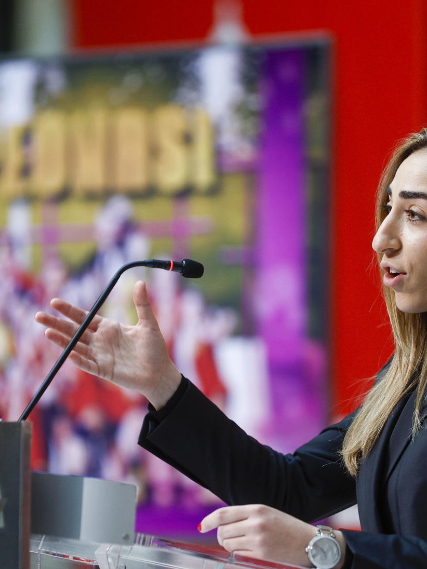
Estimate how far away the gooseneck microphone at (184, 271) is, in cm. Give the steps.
Edge pixels: (19, 417), (203, 267)
Real size across the line of sight ≈ 26.1 cm
Size in the image = √((203 - 19)² + (417 - 267)²) = 237 px
Focal length ≈ 5630 px
Depth = focal length · real size / size in the image = 5630 · 26.1 / 237 = 620.0 cm
